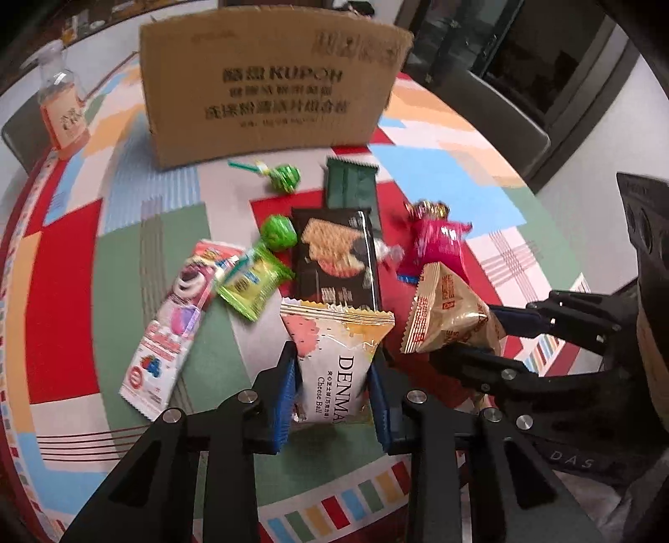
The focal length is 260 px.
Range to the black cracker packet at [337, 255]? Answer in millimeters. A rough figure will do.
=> 169 mm.
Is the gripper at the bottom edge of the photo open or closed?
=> Partly open, around a packet
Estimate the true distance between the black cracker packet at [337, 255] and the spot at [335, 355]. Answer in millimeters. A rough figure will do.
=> 82 mm.
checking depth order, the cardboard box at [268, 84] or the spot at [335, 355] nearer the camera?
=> The spot at [335, 355].
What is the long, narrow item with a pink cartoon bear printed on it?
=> It is a snack or candy packet.
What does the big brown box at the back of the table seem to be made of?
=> It seems to be made of cardboard.
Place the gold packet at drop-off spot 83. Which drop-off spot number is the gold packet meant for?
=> Spot 83
